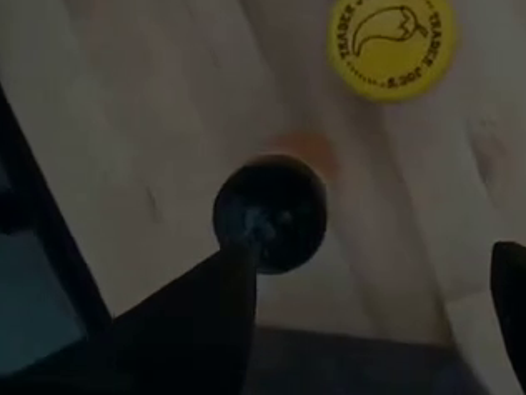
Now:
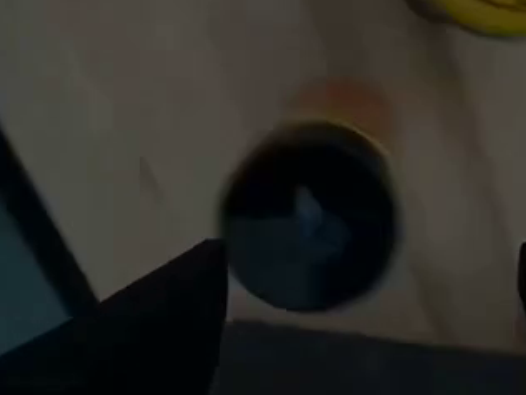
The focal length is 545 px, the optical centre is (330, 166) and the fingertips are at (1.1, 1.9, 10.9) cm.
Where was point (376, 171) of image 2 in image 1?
[313, 185]
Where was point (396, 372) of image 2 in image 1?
[343, 359]
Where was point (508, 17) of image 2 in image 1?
[385, 90]
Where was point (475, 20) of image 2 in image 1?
[367, 92]
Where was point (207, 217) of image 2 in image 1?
[205, 230]
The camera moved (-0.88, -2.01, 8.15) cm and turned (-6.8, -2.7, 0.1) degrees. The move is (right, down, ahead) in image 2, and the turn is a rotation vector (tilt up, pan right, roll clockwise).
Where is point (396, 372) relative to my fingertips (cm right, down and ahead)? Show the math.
Match in image 1: (343, 359)
Lens distortion: small
With the camera's turn undone = (343, 359) rotated by (6.8, 2.7, -0.1) degrees = (368, 289)
Shift in y = 289 - 372 = -83 px
Pixels from centre = 289 - 166 = 123 px
Depth = (focal length * move down - pixels from centre * move ahead) / shift = (545 * (-2.01) - 123 * 8.15) / (-83) = (-1095.45 - 1002.45) / (-83) = -2097.9 / (-83) = 25.3 cm
Right of the camera = (x - centre x) * depth / focal length = (396 - 330) * 25.3 / 545 = 3.1 cm
Down from the camera = (y - centre y) * depth / focal length = (372 - 166) * 25.3 / 545 = 9.6 cm
From the fingertips = (right, down, depth) - fingertips = (3.1, 9.6, 25.3) - (1.1, 1.9, 10.9) = (2.0, 7.7, 14.4) cm
Would the fingertips close on that exact spot? no
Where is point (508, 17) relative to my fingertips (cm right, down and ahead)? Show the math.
Match in image 1: (385, 90)
Lens distortion: small
With the camera's turn undone = (385, 90) rotated by (6.8, 2.7, -0.1) degrees = (413, 22)
Shift in x = 413 - 508 = -95 px
Pixels from centre = 413 - 330 = 83 px
Depth = (focal length * move right - pixels from centre * move ahead) / shift = (545 * (-0.88) - 83 * 8.15) / (-95) = (-479.6 - 676.45) / (-95) = -1156.05 / (-95) = 12.2 cm
Right of the camera = (x - centre x) * depth / focal length = (508 - 330) * 12.2 / 545 = 4.0 cm
Down from the camera = (y - centre y) * depth / focal length = (17 - 166) * 12.2 / 545 = -3.3 cm
From the fingertips = (right, down, depth) - fingertips = (4.0, -3.3, 12.2) - (1.1, 1.9, 10.9) = (2.9, -5.2, 1.3) cm
Would the fingertips close on that exact spot? no
